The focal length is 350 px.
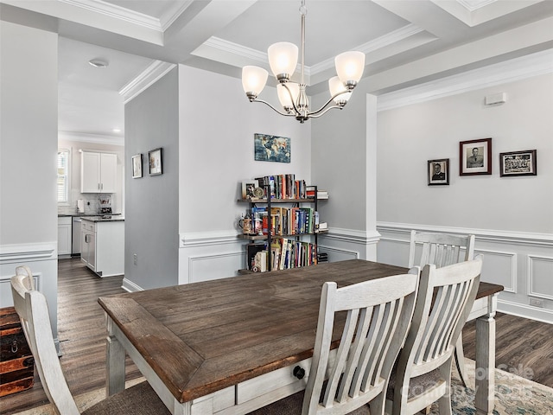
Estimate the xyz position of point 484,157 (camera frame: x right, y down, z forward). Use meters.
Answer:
(2.33, -0.56, 3.91)

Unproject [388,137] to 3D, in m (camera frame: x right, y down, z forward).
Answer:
(1.58, -1.00, 4.95)

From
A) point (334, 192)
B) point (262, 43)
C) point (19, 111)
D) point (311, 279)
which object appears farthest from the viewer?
point (334, 192)

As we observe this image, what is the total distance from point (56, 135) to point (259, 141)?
1.90 metres

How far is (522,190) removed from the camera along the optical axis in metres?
3.62

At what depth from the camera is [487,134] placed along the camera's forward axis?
388 cm

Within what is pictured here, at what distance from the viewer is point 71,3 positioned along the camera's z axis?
240cm

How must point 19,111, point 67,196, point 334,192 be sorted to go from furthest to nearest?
point 67,196 > point 334,192 > point 19,111

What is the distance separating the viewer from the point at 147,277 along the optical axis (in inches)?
157

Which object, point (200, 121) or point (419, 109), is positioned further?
point (419, 109)

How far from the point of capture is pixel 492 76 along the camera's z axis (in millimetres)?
3787

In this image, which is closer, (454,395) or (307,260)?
(454,395)

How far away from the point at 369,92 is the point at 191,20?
198 cm

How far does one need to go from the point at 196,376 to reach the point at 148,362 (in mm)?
208

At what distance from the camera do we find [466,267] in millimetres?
1391

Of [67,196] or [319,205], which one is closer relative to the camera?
[319,205]

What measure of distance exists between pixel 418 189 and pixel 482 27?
2.30m

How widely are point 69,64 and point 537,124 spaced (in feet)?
16.0

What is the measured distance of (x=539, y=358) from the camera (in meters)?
2.68

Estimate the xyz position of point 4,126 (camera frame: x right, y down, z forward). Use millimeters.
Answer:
(-1865, -554, 2396)

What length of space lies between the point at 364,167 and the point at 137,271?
293 centimetres

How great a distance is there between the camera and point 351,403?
115 centimetres

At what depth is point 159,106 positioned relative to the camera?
12.1ft
